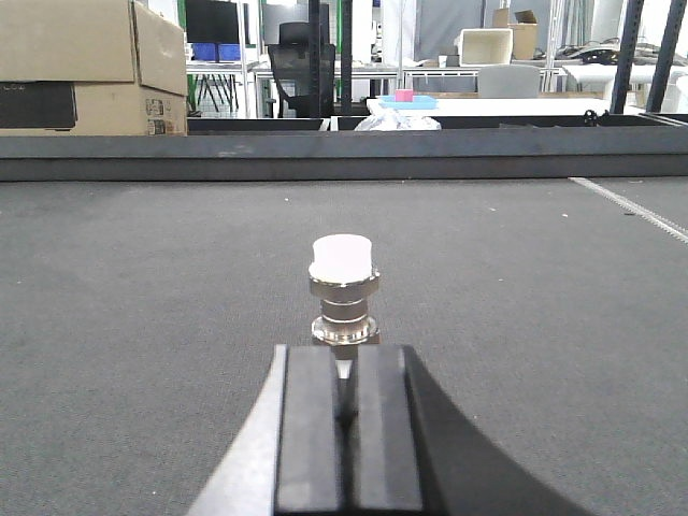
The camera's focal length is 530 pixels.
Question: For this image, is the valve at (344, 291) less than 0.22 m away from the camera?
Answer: No

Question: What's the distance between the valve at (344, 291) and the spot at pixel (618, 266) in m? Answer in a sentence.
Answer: Going straight from the valve at (344, 291) to the spot at pixel (618, 266) covers 0.373 m.

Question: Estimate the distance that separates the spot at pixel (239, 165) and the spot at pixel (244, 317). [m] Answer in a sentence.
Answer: The spot at pixel (239, 165) and the spot at pixel (244, 317) are 0.507 m apart.

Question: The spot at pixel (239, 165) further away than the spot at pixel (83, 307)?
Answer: Yes

